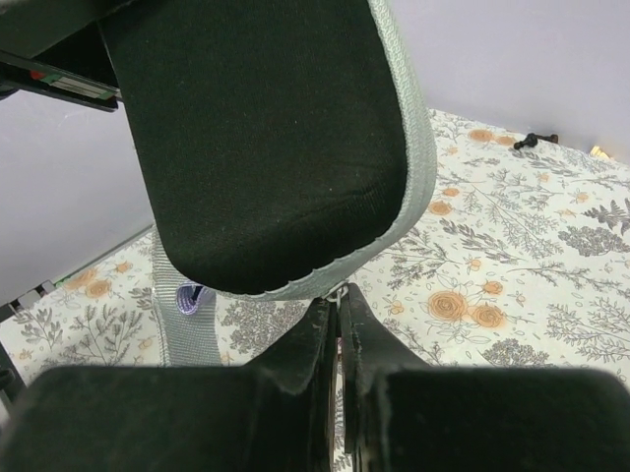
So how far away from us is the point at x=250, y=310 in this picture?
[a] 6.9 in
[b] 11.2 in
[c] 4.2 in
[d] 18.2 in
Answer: d
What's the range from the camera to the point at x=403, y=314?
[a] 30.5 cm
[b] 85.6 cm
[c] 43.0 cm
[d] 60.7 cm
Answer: c
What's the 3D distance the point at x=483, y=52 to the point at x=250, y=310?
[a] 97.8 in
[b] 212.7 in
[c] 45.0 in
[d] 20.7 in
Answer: d
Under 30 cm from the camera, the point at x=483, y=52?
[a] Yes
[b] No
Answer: b
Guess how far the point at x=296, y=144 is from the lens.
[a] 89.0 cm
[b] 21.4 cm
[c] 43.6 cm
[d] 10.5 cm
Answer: d
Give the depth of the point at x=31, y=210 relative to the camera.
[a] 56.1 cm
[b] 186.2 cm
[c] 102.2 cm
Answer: a
